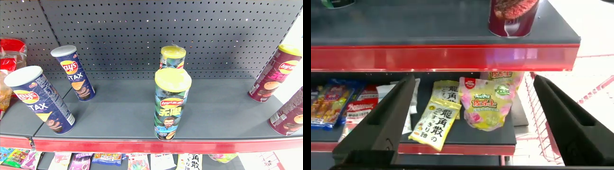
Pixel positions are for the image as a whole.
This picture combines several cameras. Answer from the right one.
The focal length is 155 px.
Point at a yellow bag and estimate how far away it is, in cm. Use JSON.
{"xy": [438, 120], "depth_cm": 58.3}
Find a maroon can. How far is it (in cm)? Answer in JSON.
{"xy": [512, 17], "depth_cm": 20.5}
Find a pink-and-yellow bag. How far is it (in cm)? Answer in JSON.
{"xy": [488, 102], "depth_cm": 49.4}
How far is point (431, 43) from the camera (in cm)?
23.5
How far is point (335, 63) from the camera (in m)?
0.252
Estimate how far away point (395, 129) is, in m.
0.086
